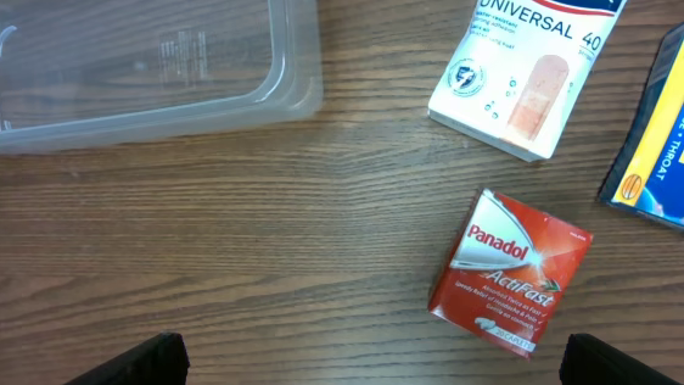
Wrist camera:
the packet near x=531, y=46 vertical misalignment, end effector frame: up: 0.063 m
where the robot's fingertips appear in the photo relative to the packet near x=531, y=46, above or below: below
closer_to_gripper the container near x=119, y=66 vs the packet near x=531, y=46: packet
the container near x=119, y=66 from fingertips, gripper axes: left: 0.204 m, up: 0.046 m, forward: 0.265 m
